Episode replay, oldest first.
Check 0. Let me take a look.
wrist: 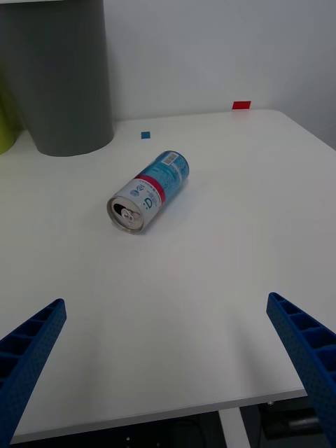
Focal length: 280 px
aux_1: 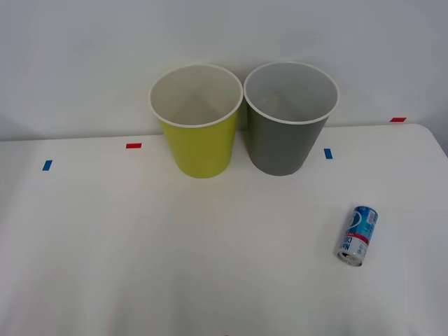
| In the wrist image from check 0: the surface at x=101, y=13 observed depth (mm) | 429 |
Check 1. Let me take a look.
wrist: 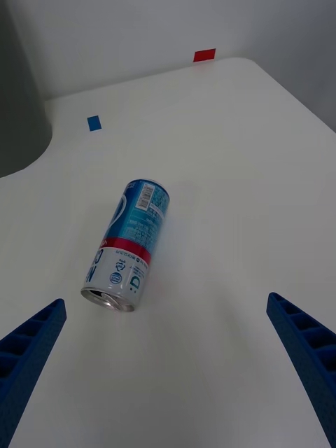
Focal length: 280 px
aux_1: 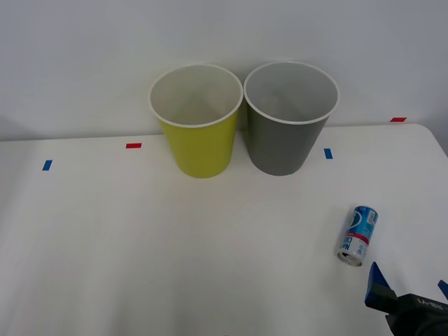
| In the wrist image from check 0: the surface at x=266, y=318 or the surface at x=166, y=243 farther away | surface at x=166, y=243 |
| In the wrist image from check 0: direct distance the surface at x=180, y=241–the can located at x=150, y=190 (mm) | 70 |
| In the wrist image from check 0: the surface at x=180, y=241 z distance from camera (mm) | 324 |
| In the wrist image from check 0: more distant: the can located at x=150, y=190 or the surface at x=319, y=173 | surface at x=319, y=173 |
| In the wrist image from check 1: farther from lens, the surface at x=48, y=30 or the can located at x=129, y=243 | surface at x=48, y=30 |
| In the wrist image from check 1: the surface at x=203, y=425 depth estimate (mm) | 215 |
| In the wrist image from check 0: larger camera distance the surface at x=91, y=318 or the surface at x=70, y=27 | surface at x=70, y=27 |
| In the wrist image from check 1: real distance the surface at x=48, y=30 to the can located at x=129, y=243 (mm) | 383 |
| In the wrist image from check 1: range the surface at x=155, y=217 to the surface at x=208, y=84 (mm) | 335 |
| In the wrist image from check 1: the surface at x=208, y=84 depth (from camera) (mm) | 492 |
